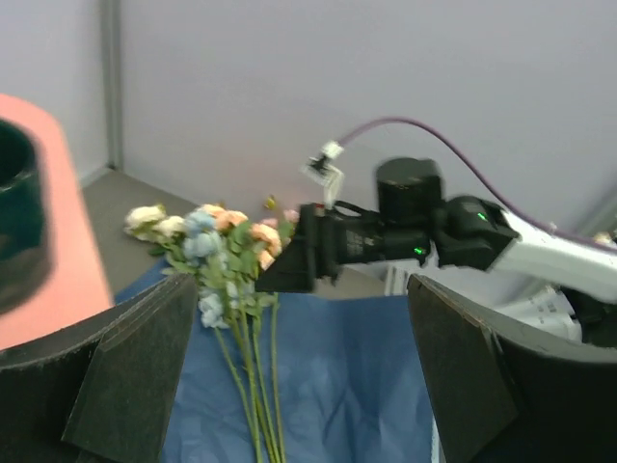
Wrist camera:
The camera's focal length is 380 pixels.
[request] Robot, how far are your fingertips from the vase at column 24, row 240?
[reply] 6.2 inches
